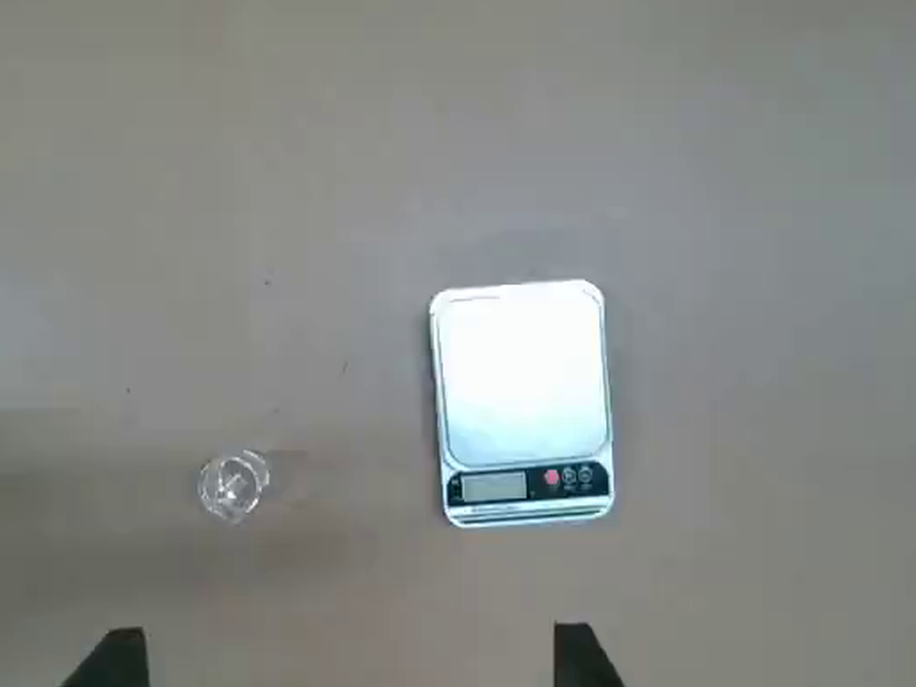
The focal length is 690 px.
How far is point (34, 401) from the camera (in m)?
0.604
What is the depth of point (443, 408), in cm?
57.4
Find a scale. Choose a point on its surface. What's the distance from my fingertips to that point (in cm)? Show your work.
Where the fingertips would meet: pixel (357, 629), depth ≈ 15.6 cm
Scale: pixel (525, 436), depth ≈ 57.5 cm
Forward = object depth - fingertip depth = 57.5 - 15.6 = 41.9 cm
Right of the fingertips ≈ 11.7 cm
Down from the fingertips ≈ -1.4 cm
Straight-line distance = sqrt(forward^2 + right^2 + down^2) = sqrt(41.9^2 + 11.7^2 + (-1.4)^2) = 43.5 cm
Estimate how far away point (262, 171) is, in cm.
59.2
